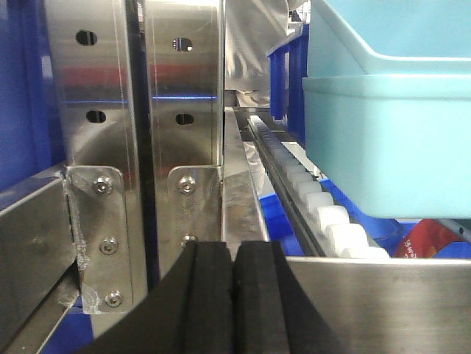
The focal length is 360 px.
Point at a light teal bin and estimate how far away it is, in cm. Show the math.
Position in the image: (388, 136)
Edges: (387, 74), (387, 217)
Apparent span = 217 - 74 = 143 px
Real span ≈ 10.3 cm
Distance = focal length * real span / apparent span = 360 * 10.3 / 143 = 25.9 cm
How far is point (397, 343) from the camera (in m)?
0.176
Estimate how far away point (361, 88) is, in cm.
25.4
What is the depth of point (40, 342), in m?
0.249
